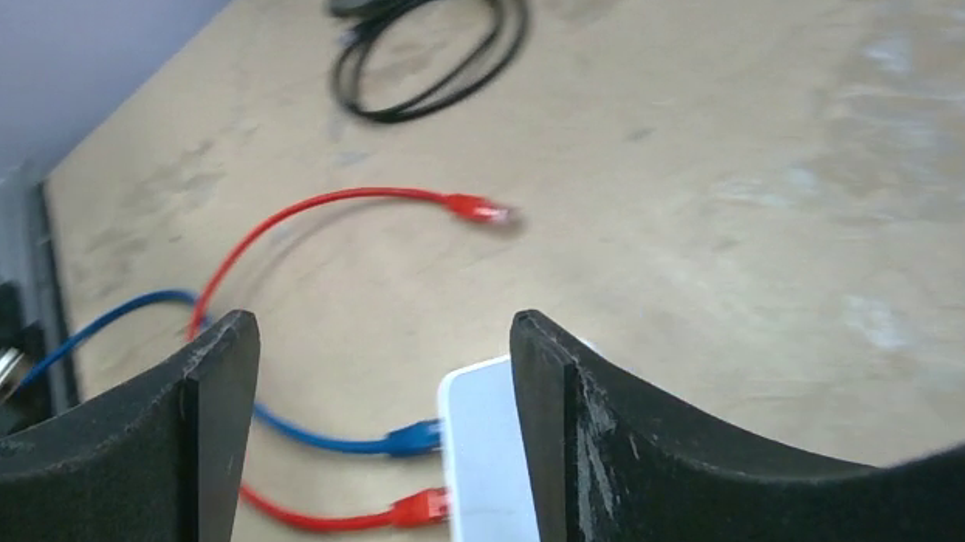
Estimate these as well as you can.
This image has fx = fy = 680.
To reach the red plug at x=418, y=510, the hand has to go right.
The approach depth from the fingertips to the red plug at x=418, y=510 is about 33 millimeters.
